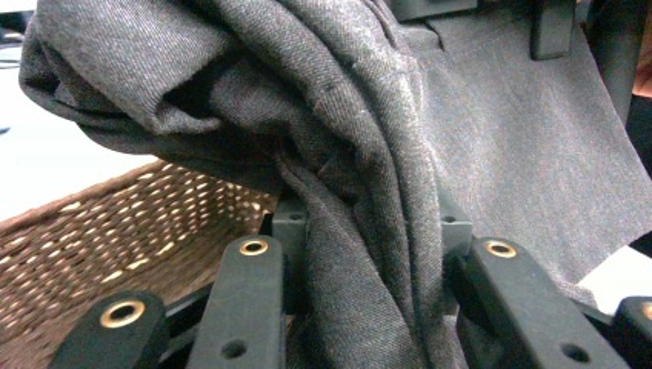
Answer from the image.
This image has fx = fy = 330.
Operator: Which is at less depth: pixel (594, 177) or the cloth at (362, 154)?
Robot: The cloth at (362, 154)
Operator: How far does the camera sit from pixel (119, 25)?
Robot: 6.7 centimeters
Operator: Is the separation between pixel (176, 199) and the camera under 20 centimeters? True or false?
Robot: False
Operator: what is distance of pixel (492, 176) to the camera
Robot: 16.1 centimeters
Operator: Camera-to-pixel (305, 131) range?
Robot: 7.7 centimeters
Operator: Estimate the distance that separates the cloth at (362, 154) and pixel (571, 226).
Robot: 15.8 centimeters
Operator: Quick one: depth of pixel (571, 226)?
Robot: 17.1 centimeters
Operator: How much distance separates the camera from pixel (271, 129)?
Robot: 8.1 centimeters
